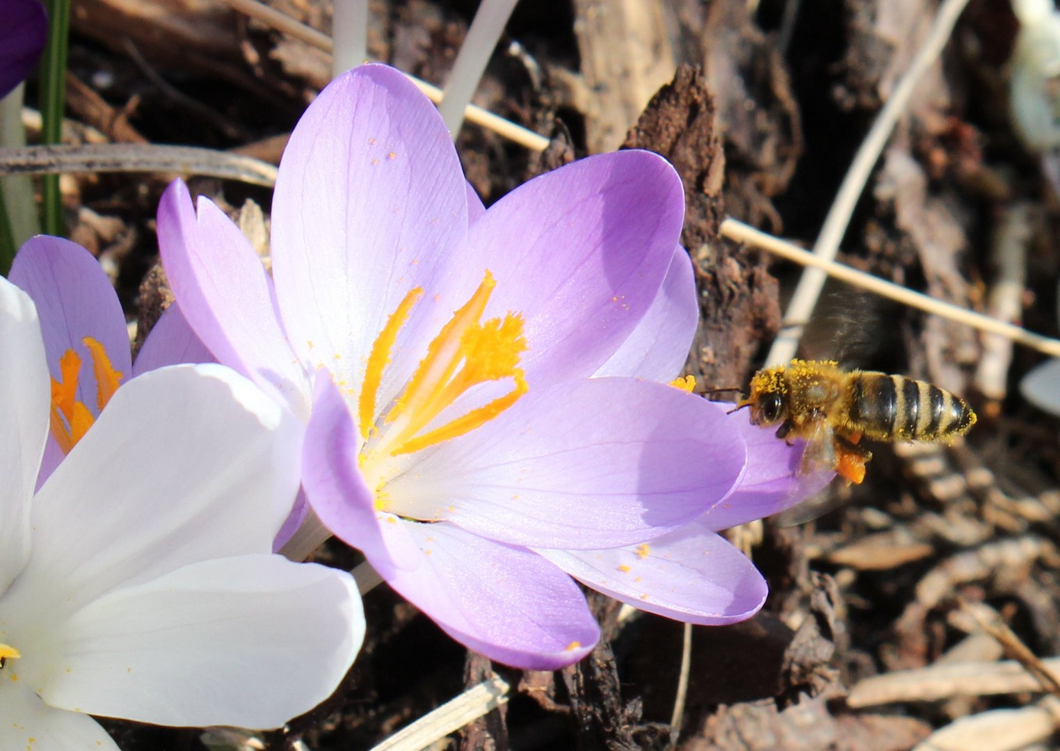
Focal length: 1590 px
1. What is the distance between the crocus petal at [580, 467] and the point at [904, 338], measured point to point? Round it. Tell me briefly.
Estimated: 7 centimetres.
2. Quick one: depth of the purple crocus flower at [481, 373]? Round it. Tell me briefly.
It's 9 centimetres away.
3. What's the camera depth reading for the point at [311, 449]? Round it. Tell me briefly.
The point at [311, 449] sits about 8 centimetres away.
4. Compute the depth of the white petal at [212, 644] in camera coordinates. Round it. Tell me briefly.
It's about 7 centimetres away.
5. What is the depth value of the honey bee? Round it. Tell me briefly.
About 10 centimetres from the camera.
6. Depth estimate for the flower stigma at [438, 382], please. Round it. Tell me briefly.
Somewhere near 9 centimetres.
